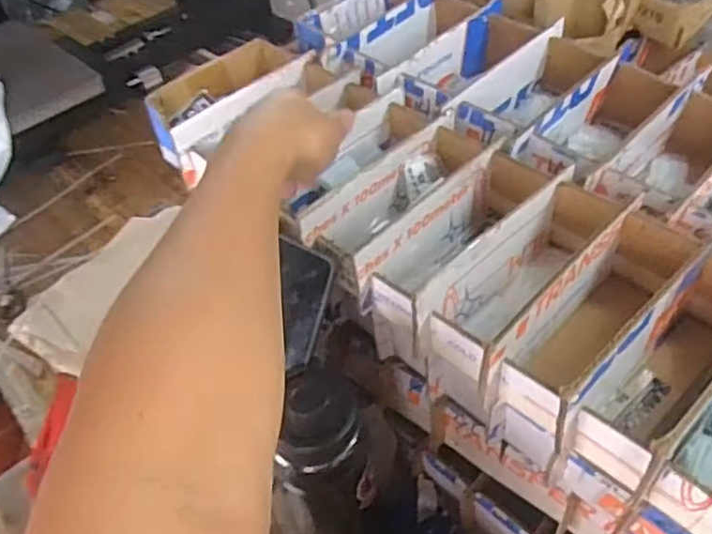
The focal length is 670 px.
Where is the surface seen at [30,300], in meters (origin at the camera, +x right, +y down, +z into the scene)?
(-0.471, 0.049, 0.986)

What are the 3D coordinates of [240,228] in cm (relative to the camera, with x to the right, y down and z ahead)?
(-5.7, -1.9, 33.6)

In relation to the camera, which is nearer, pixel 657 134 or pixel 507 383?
pixel 507 383

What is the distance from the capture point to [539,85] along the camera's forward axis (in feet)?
2.296

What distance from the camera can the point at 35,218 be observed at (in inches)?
44.47

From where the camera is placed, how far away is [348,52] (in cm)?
68.6

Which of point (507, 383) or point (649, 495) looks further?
point (507, 383)

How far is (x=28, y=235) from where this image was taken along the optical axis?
3.638 ft

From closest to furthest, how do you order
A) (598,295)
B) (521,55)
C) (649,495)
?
1. (649,495)
2. (598,295)
3. (521,55)

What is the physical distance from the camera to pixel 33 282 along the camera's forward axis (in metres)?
1.024

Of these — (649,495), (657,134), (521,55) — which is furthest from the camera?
(521,55)

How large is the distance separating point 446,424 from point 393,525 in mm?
109

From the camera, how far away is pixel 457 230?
1.871 feet

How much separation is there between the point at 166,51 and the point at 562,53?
97.5cm

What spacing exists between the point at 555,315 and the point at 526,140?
0.543 ft

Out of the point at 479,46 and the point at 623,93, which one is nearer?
the point at 623,93

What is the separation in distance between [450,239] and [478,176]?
0.193ft

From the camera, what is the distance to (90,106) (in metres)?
1.247

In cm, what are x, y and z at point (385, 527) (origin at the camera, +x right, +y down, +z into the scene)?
(2.8, 24.7, 62.8)

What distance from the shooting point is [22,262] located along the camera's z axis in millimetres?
1061

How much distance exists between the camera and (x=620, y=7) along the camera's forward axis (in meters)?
0.684

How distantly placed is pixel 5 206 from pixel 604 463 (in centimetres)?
108.6

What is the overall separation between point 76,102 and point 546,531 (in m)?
1.073
